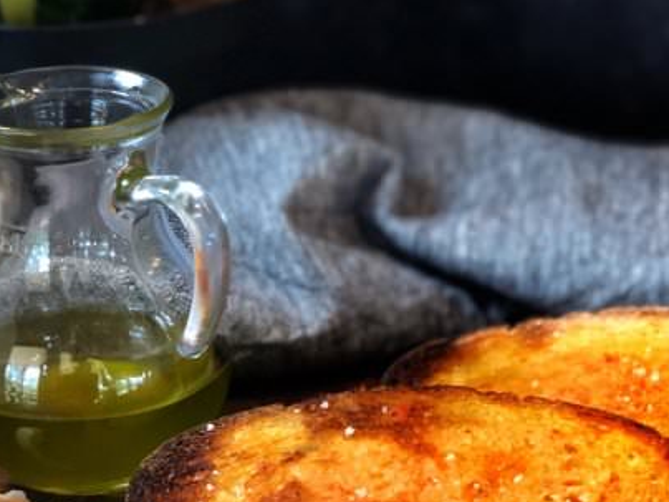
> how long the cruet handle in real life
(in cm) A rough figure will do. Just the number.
4
